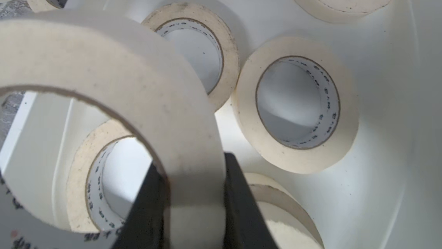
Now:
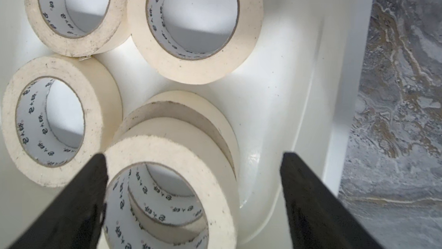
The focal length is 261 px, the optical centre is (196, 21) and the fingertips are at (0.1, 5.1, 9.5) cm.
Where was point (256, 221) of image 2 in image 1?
out of view
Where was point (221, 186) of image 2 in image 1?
out of view
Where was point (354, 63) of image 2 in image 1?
out of view
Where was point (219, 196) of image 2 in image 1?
out of view
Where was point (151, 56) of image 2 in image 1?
[255, 136]
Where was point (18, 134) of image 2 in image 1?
[86, 196]
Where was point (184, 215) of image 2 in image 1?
out of view
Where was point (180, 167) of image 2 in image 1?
out of view
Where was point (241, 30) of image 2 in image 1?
[341, 130]
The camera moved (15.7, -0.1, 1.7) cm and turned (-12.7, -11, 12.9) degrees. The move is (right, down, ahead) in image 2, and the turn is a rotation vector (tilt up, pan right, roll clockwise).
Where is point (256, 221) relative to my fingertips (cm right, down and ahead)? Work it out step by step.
In image 1: out of view, so can't triangulate
Depth by eye ≈ 22.9 cm
Right of the camera ≈ 5.3 cm
Down from the camera ≈ 16.4 cm
Offset = (right, down, depth) - fingertips = (5.3, 16.4, 22.9) - (0.1, 5.1, 9.5) = (5.2, 11.3, 13.4) cm
Between the fingers? no
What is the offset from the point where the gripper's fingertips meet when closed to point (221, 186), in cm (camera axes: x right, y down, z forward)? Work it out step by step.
In image 1: out of view, so can't triangulate
Depth by eye ≈ 17.8 cm
Right of the camera ≈ 1.7 cm
Down from the camera ≈ 10.5 cm
Offset = (right, down, depth) - fingertips = (1.7, 10.5, 17.8) - (0.1, 5.1, 9.5) = (1.6, 5.4, 8.3) cm
Between the fingers? no
